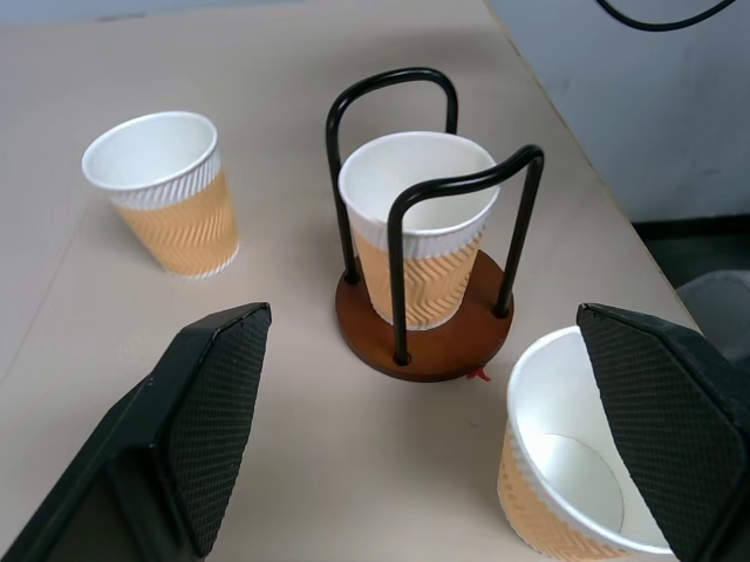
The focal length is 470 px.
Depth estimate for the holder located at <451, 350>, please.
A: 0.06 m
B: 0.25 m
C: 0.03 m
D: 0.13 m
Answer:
B
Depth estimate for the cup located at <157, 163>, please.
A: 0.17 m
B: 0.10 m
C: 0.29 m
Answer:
C
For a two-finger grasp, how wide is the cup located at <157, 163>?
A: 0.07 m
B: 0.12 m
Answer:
A
